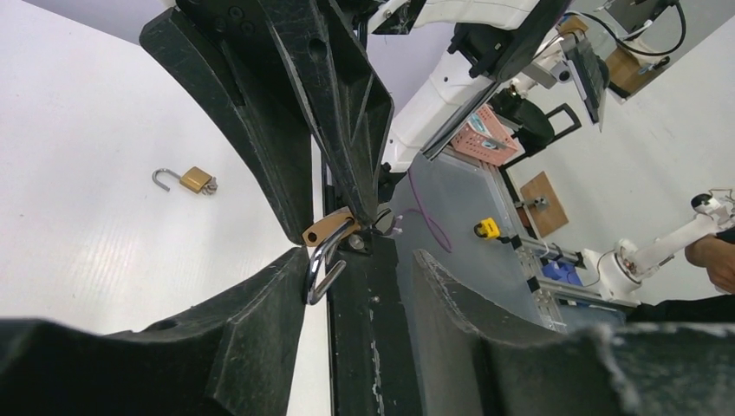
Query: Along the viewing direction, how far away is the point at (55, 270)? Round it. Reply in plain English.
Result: Maybe 16 inches.
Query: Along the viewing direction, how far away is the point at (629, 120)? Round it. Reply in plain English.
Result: Maybe 92 inches.
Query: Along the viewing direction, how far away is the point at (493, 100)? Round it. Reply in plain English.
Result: Maybe 60 inches.
